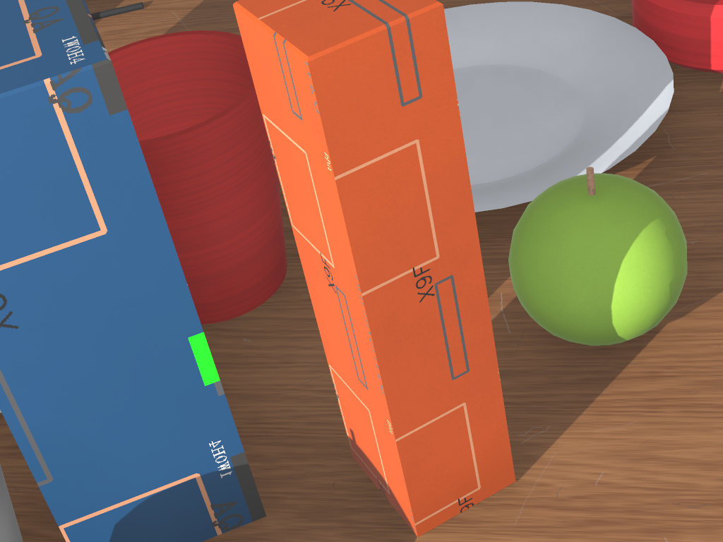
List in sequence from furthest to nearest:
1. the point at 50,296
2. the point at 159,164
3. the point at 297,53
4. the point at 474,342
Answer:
the point at 159,164 > the point at 474,342 > the point at 50,296 > the point at 297,53

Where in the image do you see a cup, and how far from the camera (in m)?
(208,165), 0.446 m

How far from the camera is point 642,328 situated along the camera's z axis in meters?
0.425

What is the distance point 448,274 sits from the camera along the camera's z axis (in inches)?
13.56

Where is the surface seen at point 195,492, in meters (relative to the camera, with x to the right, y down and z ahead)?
(-0.053, 0.070, 0.395)

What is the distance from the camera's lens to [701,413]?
0.414 m

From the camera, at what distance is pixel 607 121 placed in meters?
0.545

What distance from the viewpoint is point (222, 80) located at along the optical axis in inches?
19.68

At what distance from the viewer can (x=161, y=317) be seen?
35.4cm

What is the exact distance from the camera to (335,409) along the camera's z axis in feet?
1.465

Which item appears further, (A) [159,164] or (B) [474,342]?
(A) [159,164]

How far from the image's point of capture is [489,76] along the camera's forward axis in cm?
60.5

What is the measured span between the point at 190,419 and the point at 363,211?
0.100 m

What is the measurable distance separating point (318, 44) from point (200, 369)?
4.65 inches

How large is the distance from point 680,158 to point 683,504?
0.192m

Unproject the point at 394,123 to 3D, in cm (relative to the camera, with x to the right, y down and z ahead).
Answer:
(0.8, -3.7, 31.0)

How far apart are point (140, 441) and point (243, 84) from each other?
0.173m

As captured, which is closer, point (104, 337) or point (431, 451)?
point (104, 337)
